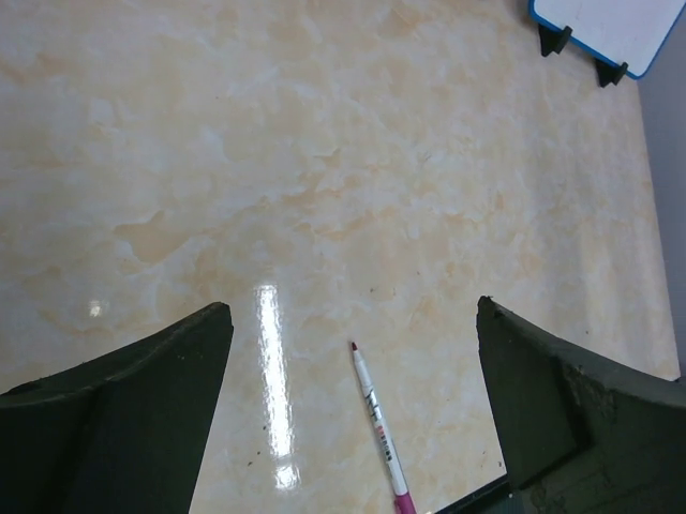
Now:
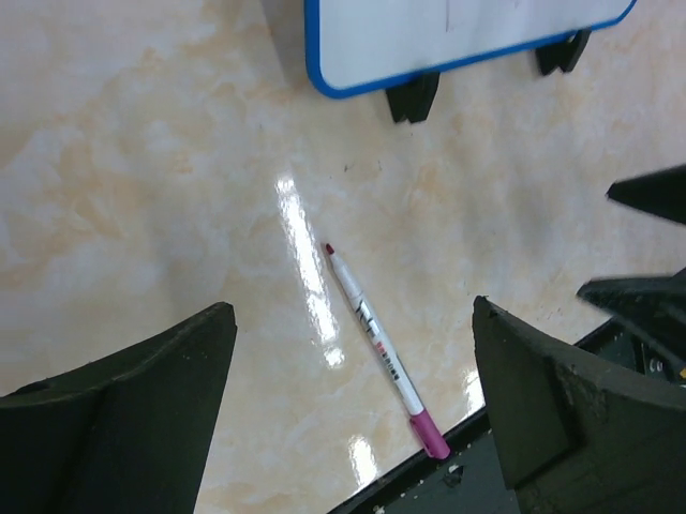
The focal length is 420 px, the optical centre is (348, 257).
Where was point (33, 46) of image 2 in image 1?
[202, 187]
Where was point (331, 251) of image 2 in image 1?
[355, 348]
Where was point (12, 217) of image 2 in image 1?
[162, 289]
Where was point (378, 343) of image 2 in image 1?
[379, 426]
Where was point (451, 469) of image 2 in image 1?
out of view
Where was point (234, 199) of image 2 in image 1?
[296, 300]
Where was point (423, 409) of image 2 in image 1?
[407, 491]
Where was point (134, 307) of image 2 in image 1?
hidden
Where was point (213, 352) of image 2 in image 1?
on the gripper
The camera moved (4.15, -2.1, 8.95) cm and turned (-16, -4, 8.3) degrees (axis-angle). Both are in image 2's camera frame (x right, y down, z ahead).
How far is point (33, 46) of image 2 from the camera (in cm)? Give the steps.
Same point in image 1: (202, 187)
Lens distortion: small
Corrected for the turn = (202, 187) rotated by (16, 4, -8.3) degrees = (206, 83)
Parallax in x = 206 - 33 = 173 px
Pixels from centre = 206 - 348 = -142 px
Depth = (focal length × move right - pixels from centre × move ahead) / parallax = (420 × 4.15 - (-142) × 8.95) / 173 = (1743 - (-1270.9)) / 173 = 3013.9 / 173 = 17.4 cm
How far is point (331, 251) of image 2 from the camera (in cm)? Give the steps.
Same point in image 1: (355, 348)
Lens distortion: small
Corrected for the turn = (355, 348) rotated by (16, 4, -8.3) degrees = (388, 226)
Parallax in x = 388 - 331 = 57 px
Pixels from centre = 388 - 348 = 40 px
Depth = (focal length × move right - pixels from centre × move ahead) / parallax = (420 × 4.15 - 40 × 8.95) / 57 = (1743 - 358) / 57 = 1385 / 57 = 24.3 cm
